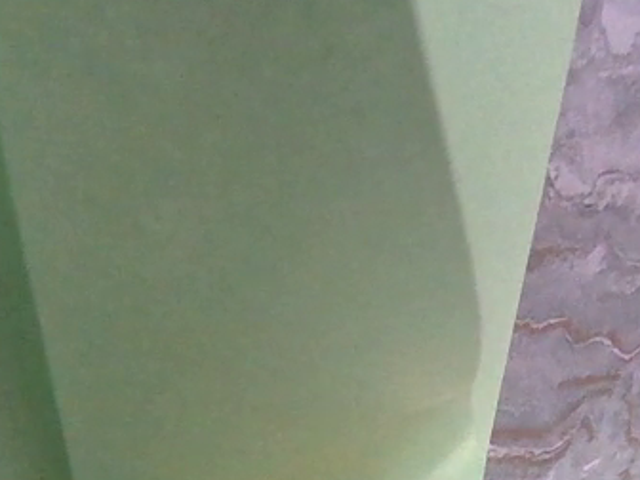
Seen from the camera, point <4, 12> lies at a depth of 5.0 centimetres.
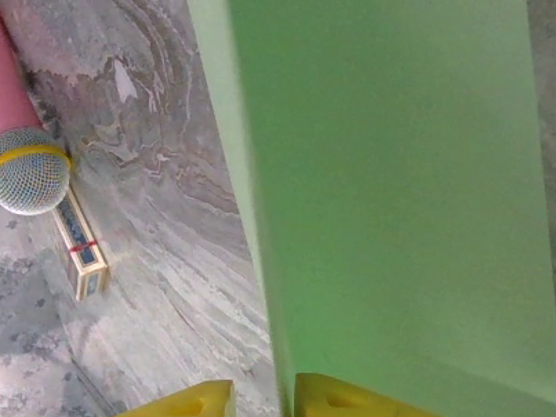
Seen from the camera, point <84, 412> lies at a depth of 76.5 centimetres.
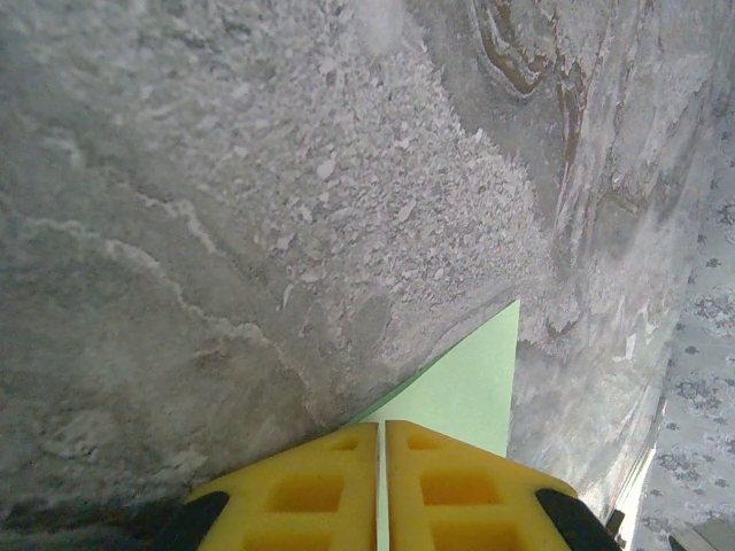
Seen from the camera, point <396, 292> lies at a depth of 9.3 centimetres.
